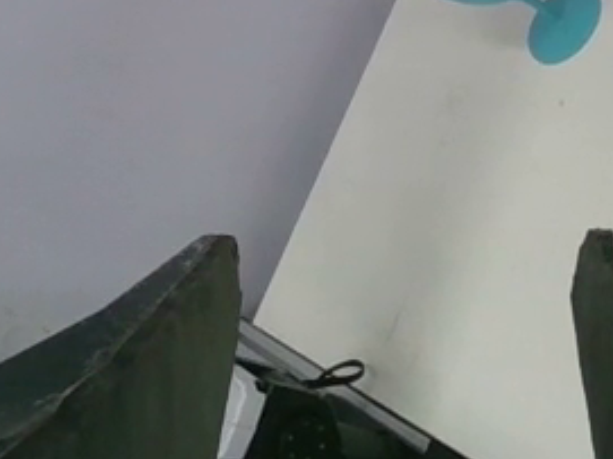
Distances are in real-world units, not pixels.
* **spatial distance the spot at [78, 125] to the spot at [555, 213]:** 44.7 cm
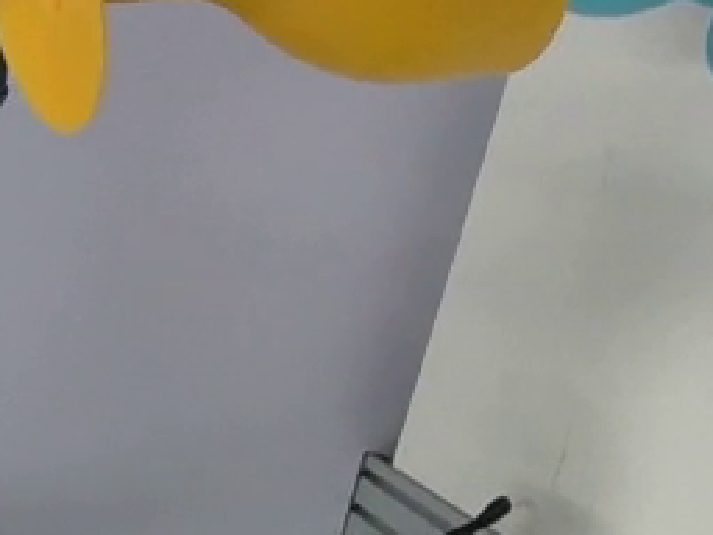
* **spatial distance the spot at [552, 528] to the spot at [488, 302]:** 19.2 cm
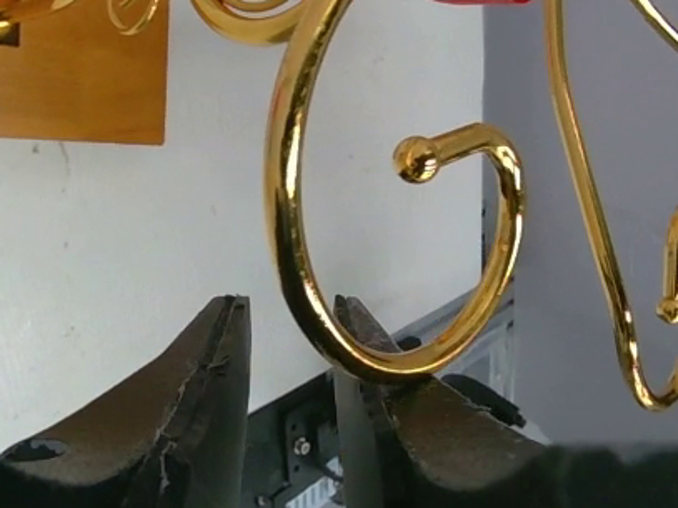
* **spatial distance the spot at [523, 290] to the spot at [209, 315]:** 81.0 cm
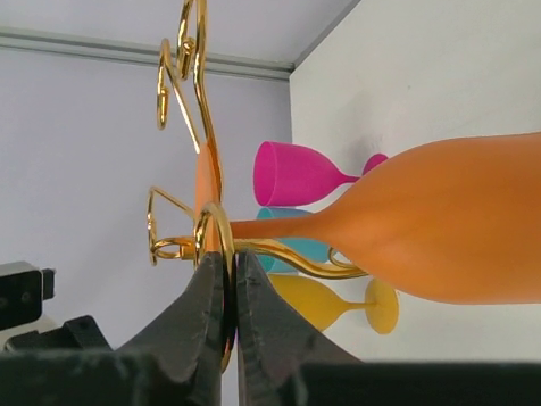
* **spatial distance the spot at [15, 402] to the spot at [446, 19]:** 62.4 cm
